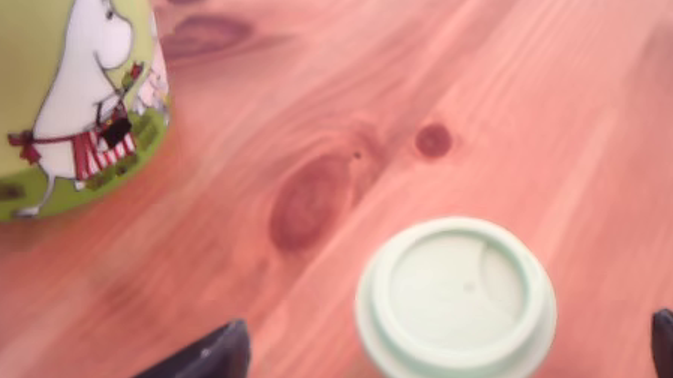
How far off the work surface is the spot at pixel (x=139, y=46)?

34 mm

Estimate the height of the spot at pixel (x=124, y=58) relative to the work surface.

36 mm

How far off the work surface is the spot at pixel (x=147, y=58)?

29 mm

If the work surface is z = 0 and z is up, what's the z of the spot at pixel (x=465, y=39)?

0 mm

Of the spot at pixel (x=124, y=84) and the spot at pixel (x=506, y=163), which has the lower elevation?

The spot at pixel (x=506, y=163)

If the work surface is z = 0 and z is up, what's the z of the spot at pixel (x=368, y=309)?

38 mm

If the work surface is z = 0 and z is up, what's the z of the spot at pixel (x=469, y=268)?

40 mm

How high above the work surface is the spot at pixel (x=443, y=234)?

41 mm

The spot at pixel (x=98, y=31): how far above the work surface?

47 mm

